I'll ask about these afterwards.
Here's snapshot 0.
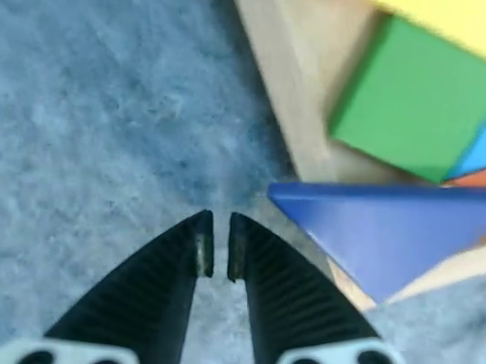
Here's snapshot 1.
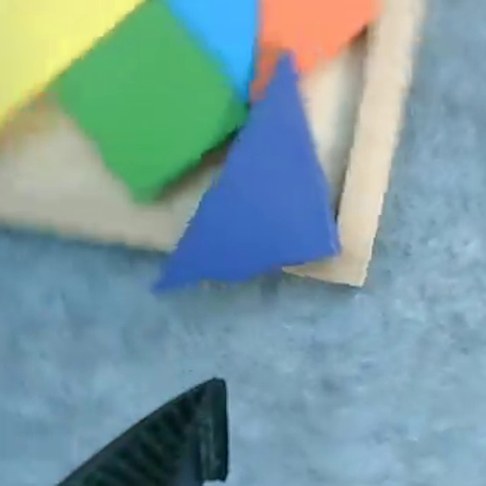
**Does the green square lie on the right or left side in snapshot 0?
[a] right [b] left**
[a]

